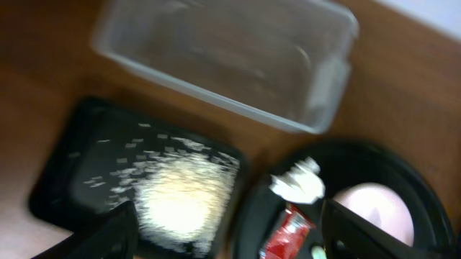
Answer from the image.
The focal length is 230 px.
[request] distance left right from fingers to the white tissue @ (298,186)?
(A) right: 3.9 in (B) left: 3.9 in
[reply] A
[request] Find: distance between gripper tips and the red sachet @ (282,247).
(A) 12.2 in (B) 19.6 in (C) 4.8 in (D) 7.6 in
[reply] A
[request] how far is the white tissue @ (298,186) in front of gripper along the direction its pointing
(A) 14.4 in (B) 2.6 in (C) 8.1 in (D) 4.5 in
[reply] C
